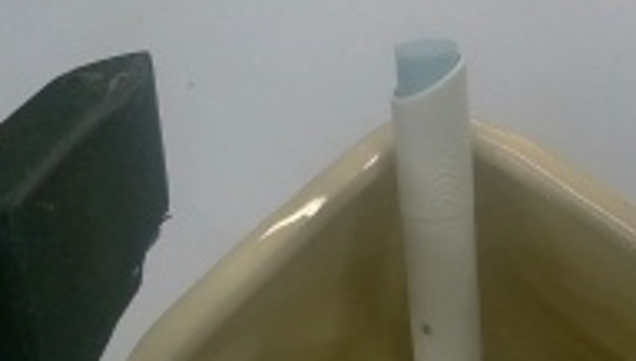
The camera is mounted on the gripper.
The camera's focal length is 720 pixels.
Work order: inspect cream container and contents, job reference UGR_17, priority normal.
> need distance the slim white pen at (435, 259) to the point at (611, 273)
roughly 0.030m
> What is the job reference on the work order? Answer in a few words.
UGR_17
> how far away is the slim white pen at (435, 259) from the camera in this shot
roughly 0.121m
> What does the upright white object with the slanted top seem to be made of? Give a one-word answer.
Plastic
> How far back from the lens is the point at (256, 269)?
roughly 0.119m
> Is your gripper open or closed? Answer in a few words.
Can't tell from this view
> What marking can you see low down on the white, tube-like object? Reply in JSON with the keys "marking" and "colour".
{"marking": "small spot", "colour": "dark grey"}
